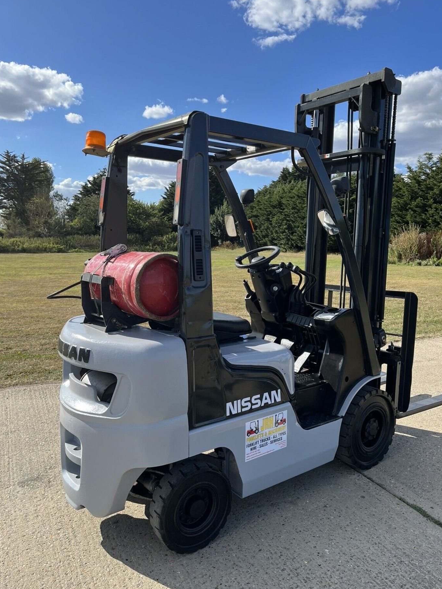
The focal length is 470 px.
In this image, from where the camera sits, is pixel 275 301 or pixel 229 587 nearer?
pixel 229 587

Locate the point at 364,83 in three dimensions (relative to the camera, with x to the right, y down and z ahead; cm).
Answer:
(115, -169, 375)

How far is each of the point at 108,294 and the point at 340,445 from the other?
2029 mm

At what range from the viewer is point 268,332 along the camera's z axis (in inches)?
155

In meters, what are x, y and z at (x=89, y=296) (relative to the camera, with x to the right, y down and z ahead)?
(-0.84, 0.01, 3.00)

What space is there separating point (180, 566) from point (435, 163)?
25646 millimetres

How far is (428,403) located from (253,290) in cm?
203

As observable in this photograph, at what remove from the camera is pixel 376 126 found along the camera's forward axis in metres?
3.76

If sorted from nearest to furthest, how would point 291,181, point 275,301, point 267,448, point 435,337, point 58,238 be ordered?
point 267,448 < point 275,301 < point 435,337 < point 291,181 < point 58,238

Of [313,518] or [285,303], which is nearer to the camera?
[313,518]

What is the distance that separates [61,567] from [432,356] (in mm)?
5881

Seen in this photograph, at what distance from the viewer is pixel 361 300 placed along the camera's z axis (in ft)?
11.0

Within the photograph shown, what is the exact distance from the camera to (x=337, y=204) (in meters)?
3.11

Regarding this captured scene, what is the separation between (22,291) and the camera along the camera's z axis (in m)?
14.2

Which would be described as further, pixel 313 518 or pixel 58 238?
pixel 58 238

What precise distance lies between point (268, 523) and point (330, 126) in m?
3.38

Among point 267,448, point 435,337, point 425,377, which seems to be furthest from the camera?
point 435,337

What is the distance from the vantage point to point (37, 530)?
2.83m

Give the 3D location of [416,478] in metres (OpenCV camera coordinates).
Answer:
(1.45, 1.36, 3.46)

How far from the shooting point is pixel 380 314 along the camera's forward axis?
158 inches

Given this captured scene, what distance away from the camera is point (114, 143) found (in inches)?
128

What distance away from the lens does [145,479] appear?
2.72 metres

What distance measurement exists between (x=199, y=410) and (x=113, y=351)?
1.89 ft
